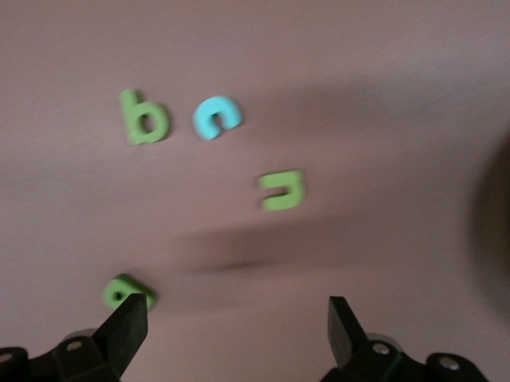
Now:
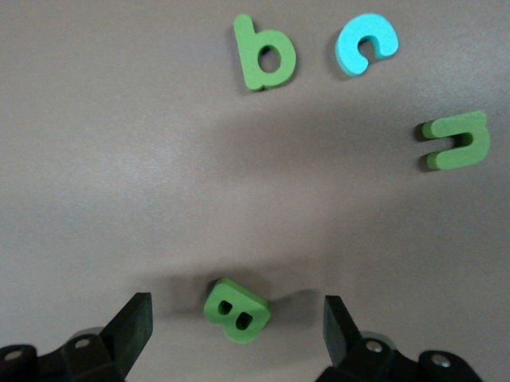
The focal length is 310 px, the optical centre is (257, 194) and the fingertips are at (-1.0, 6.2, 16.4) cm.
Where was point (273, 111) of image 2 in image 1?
[150, 159]
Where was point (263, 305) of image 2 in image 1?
[148, 295]
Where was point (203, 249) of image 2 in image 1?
[102, 253]
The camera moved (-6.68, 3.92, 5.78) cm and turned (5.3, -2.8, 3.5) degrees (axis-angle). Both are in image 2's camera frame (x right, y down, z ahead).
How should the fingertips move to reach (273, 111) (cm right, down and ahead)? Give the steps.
Same point in image 1: (150, 159)
Lens distortion: small
With the camera's turn undone = (150, 159) rotated by (-5.3, 2.8, -3.5) degrees = (166, 194)
Disparity in x = 166 - 273 = -107 px
Pixels from centre = 166 - 257 = -91 px
Depth = (focal length * move right - pixels from centre * move ahead) / disparity = (310 * (-6.68) - (-91) * 5.78) / (-107) = (-2070.8 - (-525.98)) / (-107) = -1544.82 / (-107) = 14.4 cm
Right of the camera = (x - centre x) * depth / focal length = (273 - 257) * 14.4 / 310 = 0.7 cm
Down from the camera = (y - centre y) * depth / focal length = (111 - 194) * 14.4 / 310 = -3.9 cm
Offset = (right, down, depth) - fingertips = (0.7, -3.9, 14.4) - (-1.0, 6.2, 16.4) = (1.7, -10.1, -2.0) cm
Between the fingers? no
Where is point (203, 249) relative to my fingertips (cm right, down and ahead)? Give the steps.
Same point in image 1: (102, 253)
Lens distortion: small
With the camera's turn undone = (102, 253) rotated by (-5.3, 2.8, -3.5) degrees = (122, 291)
Disparity in x = 122 - 203 = -81 px
Pixels from centre = 122 - 257 = -135 px
Depth = (focal length * move right - pixels from centre * move ahead) / disparity = (310 * (-6.68) - (-135) * 5.78) / (-81) = (-2070.8 - (-780.3)) / (-81) = -1290.5 / (-81) = 15.9 cm
Right of the camera = (x - centre x) * depth / focal length = (203 - 257) * 15.9 / 310 = -2.8 cm
Down from the camera = (y - centre y) * depth / focal length = (249 - 194) * 15.9 / 310 = 2.8 cm
Offset = (right, down, depth) - fingertips = (-2.8, 2.8, 15.9) - (-1.0, 6.2, 16.4) = (-1.8, -3.4, -0.5) cm
Between the fingers? no
